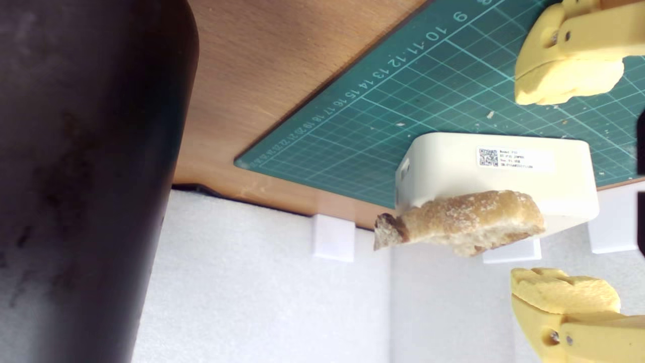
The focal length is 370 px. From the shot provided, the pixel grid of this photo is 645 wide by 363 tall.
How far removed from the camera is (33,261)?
0.095 m

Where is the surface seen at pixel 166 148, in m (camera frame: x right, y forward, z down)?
(-0.053, 0.138, -0.015)

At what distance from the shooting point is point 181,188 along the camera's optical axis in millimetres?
510

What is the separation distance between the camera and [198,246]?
1.656 ft

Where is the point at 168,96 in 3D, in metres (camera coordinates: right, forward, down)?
(-0.053, 0.140, -0.034)

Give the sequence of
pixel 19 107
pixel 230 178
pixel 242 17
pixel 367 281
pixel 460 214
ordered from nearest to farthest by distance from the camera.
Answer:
pixel 19 107
pixel 242 17
pixel 460 214
pixel 230 178
pixel 367 281

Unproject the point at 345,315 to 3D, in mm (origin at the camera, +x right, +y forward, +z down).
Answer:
(54, 592, 199)

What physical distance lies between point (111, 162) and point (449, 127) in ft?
0.844

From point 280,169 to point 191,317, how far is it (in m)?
0.223

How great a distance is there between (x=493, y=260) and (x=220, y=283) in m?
0.368

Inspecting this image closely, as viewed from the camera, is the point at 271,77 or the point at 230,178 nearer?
the point at 271,77

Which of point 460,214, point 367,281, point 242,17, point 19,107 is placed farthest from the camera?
point 367,281

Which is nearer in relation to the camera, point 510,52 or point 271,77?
point 510,52

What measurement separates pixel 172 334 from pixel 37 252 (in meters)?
0.404

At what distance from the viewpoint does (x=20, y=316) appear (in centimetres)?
9.1

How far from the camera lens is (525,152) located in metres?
0.300

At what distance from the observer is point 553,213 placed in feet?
0.948

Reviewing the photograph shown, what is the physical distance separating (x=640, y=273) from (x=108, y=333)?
0.462 metres

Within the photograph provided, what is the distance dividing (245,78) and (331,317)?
42.1cm

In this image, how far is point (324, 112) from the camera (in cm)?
29.5

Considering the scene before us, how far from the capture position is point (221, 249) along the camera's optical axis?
0.520 metres

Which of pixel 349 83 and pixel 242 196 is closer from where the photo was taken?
pixel 349 83

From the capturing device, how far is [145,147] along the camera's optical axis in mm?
128
